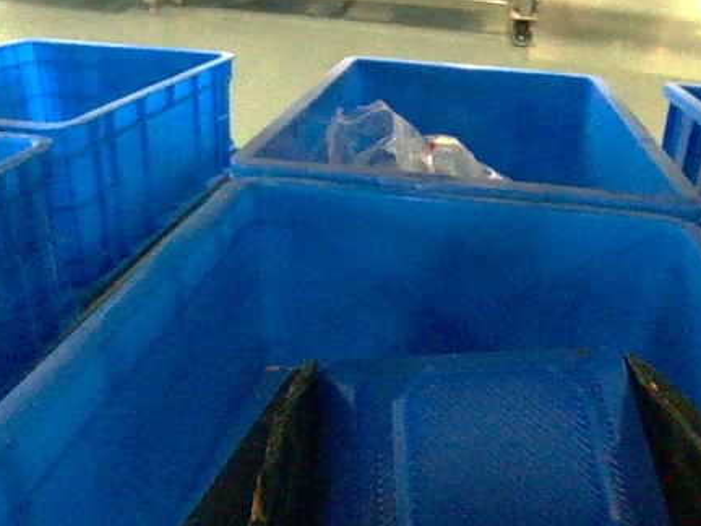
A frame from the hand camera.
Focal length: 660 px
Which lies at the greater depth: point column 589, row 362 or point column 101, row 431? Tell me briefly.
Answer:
Point column 101, row 431 sits farther back.
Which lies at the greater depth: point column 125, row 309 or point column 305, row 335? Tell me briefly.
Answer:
Point column 305, row 335 sits farther back.
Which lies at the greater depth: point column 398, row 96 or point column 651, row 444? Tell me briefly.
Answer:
Point column 398, row 96 sits farther back.
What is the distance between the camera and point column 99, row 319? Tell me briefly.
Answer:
0.304 m from the camera.
